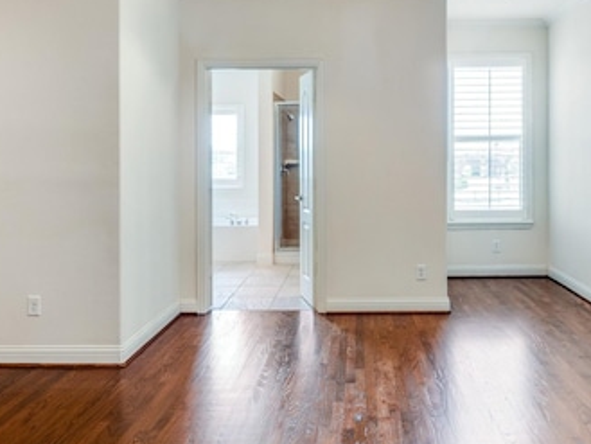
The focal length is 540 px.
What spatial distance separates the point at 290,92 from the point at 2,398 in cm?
522

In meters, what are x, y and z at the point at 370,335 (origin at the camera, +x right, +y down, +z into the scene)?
(0.55, 0.80, 3.90)

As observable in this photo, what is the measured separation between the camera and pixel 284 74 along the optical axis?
723 centimetres

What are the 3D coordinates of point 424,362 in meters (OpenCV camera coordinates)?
(0.81, 0.86, 3.35)

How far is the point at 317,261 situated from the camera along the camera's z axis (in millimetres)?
4453

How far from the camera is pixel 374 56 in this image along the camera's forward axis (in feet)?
13.9

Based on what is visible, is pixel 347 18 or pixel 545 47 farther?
pixel 545 47

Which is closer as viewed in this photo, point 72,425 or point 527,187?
point 72,425

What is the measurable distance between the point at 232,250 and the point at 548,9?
4.69 meters

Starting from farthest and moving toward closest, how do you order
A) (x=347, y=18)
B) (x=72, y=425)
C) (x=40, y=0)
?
(x=347, y=18), (x=40, y=0), (x=72, y=425)

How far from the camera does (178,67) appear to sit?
4414 millimetres

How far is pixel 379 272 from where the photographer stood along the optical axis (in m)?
4.40

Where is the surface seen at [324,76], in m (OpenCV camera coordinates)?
(0.25, -1.18, 4.30)

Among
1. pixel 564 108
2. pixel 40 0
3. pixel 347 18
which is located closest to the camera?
pixel 40 0

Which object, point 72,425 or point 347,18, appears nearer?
point 72,425

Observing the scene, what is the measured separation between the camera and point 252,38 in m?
4.35

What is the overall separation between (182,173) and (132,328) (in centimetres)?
136

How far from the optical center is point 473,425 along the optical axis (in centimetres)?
255

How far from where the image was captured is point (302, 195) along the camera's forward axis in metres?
4.78

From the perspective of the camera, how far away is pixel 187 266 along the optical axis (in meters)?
4.56

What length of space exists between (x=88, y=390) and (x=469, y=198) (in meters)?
4.08

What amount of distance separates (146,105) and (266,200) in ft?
11.0

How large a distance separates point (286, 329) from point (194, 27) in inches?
98.5
